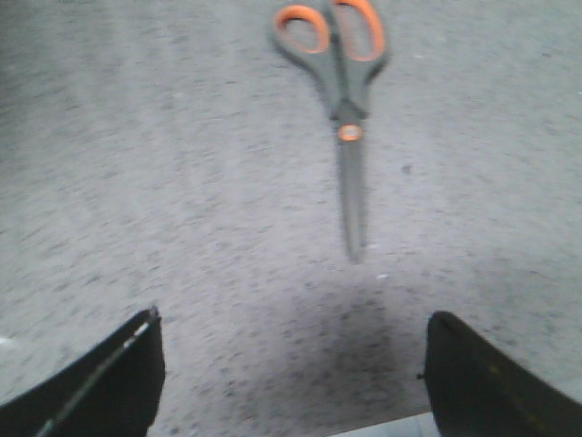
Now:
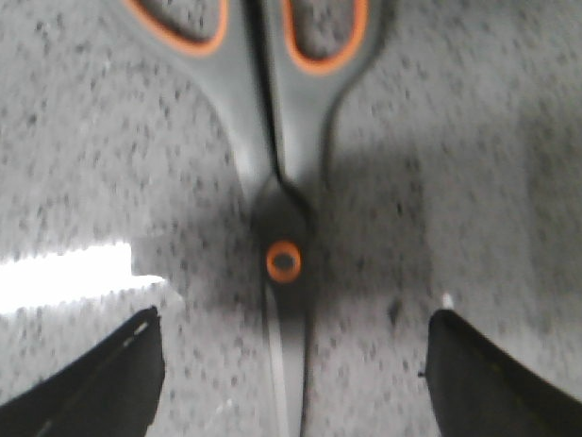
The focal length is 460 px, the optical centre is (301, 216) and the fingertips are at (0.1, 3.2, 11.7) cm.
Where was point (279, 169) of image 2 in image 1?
[348, 97]
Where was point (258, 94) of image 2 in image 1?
[338, 70]
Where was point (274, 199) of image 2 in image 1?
[346, 108]
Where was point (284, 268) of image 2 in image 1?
[350, 135]
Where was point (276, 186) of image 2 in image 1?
[347, 102]
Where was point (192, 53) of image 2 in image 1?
[309, 52]
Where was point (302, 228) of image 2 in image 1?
[358, 120]
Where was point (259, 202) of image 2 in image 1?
[339, 109]
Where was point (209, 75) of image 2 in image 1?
[316, 61]
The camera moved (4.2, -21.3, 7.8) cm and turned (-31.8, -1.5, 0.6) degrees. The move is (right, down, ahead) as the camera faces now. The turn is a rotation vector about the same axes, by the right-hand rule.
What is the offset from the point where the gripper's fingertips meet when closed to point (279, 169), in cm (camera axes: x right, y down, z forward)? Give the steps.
Same point in image 1: (348, 97)
Lens distortion: small
With the camera's turn undone = (348, 97) rotated by (31.8, 1.5, -0.6) degrees = (379, -268)
Parallax in y = -268 - 169 = -437 px
Pixels from centre = -268 - 216 = -484 px
Depth = (focal length * move down - pixels from centre * move ahead) / parallax = (460 * (-21.3) - (-484) * 7.8) / (-437) = (-9798 - (-3775.2)) / (-437) = -6022.8 / (-437) = 13.8 cm
Right of the camera = (x - centre x) * depth / focal length = (279 - 301) * 13.8 / 460 = -0.7 cm
Down from the camera = (y - centre y) * depth / focal length = (169 - 216) * 13.8 / 460 = -1.4 cm
From the fingertips = (right, down, depth) - fingertips = (-0.7, -1.4, 13.8) - (0.1, 3.2, 11.7) = (-0.8, -4.6, 2.1) cm
Would closing now pinch that exact spot? no
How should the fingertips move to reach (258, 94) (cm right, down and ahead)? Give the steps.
Same point in image 1: (338, 70)
Lens distortion: small
With the camera's turn undone = (338, 70) rotated by (31.8, 1.5, -0.6) degrees = (367, -323)
Parallax in y = -323 - 94 = -417 px
Pixels from centre = -323 - 216 = -539 px
Depth = (focal length * move down - pixels from centre * move ahead) / parallax = (460 * (-21.3) - (-539) * 7.8) / (-417) = (-9798 - (-4204.2)) / (-417) = -5593.8 / (-417) = 13.4 cm
Right of the camera = (x - centre x) * depth / focal length = (258 - 301) * 13.4 / 460 = -1.3 cm
Down from the camera = (y - centre y) * depth / focal length = (94 - 216) * 13.4 / 460 = -3.6 cm
From the fingertips = (right, down, depth) - fingertips = (-1.3, -3.6, 13.4) - (0.1, 3.2, 11.7) = (-1.4, -6.8, 1.7) cm
Would closing now pinch that exact spot? no
